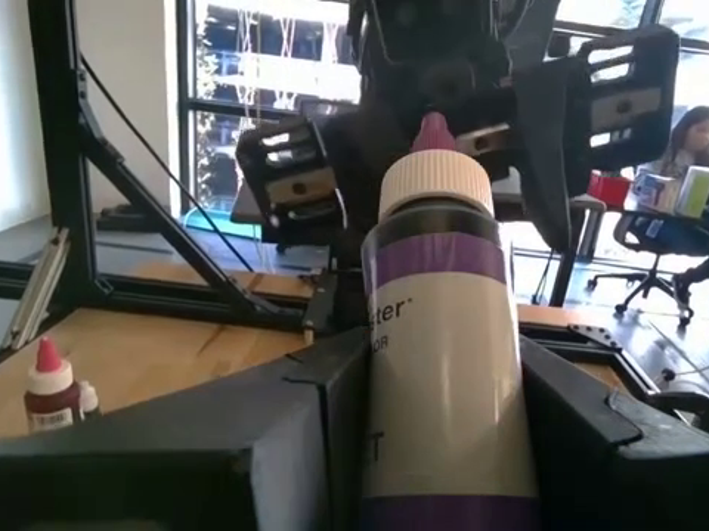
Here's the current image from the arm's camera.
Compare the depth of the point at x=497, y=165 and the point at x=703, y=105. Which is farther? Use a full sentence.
Given the point at x=497, y=165 and the point at x=703, y=105, the farther one from the lens is the point at x=703, y=105.
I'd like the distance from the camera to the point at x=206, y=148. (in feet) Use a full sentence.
The point at x=206, y=148 lies at roughly 11.6 feet from the camera.
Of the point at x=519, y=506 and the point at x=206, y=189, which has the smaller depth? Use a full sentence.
Comparing how far the point at x=519, y=506 and the point at x=206, y=189 are from the camera, the nearer is the point at x=519, y=506.
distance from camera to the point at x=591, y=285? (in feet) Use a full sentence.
Judging by eye, the point at x=591, y=285 is 10.4 feet from the camera.
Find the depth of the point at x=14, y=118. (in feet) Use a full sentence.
The distance from the camera to the point at x=14, y=118 is 9.7 feet.
